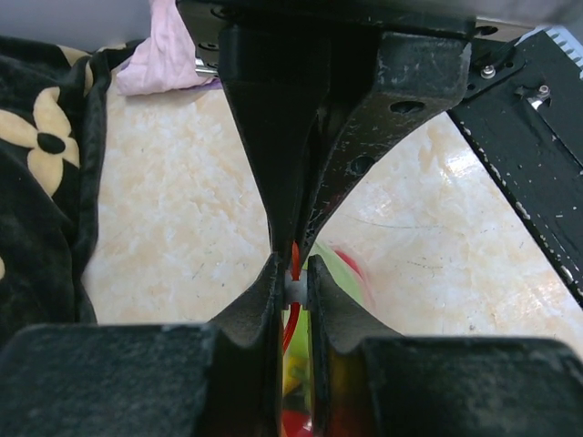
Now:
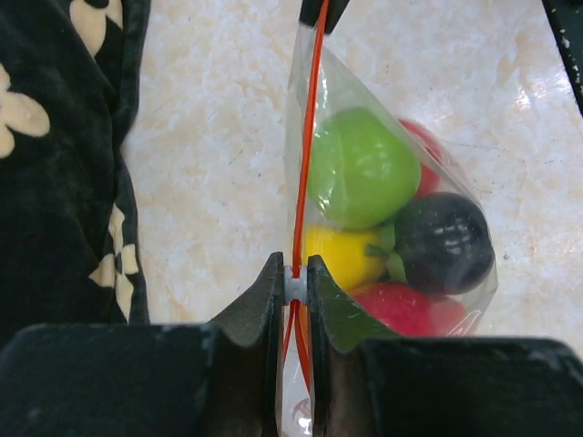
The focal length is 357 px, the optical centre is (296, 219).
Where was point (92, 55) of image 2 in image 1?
[49, 195]
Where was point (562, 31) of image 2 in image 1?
[462, 123]
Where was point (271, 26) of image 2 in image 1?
[217, 148]
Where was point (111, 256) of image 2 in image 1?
hidden
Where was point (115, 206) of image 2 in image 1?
hidden
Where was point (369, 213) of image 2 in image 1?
hidden
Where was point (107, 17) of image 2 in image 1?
[64, 160]
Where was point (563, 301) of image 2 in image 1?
hidden
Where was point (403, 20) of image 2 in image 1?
hidden
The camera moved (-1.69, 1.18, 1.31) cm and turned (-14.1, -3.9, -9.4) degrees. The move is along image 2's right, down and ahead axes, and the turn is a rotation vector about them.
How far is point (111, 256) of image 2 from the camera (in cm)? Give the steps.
Same point in image 1: hidden, so can't triangulate
Depth by eye ≈ 46.8 cm
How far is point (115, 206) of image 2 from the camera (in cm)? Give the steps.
Same point in image 1: hidden, so can't triangulate
Depth by eye ≈ 47.2 cm
